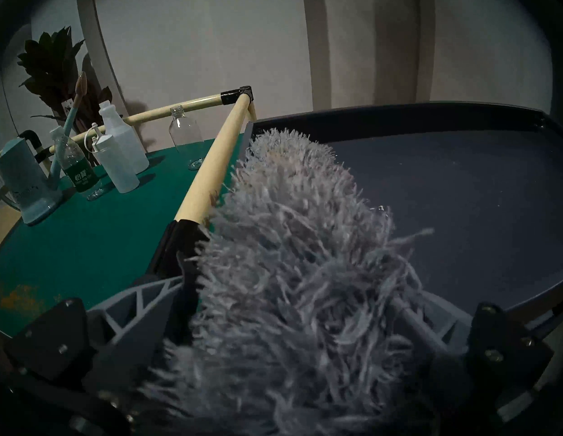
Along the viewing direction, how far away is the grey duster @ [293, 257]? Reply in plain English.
0.078 m, roughly.

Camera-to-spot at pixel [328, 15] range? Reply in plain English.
Estimated at 1.163 m.

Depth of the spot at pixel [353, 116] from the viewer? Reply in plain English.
Around 0.357 m.

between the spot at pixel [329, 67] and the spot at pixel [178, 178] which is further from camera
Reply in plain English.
The farther one is the spot at pixel [329, 67].

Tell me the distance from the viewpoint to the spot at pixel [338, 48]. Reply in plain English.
1.295 m or so.

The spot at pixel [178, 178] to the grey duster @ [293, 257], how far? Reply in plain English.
Somewhere around 0.466 m.

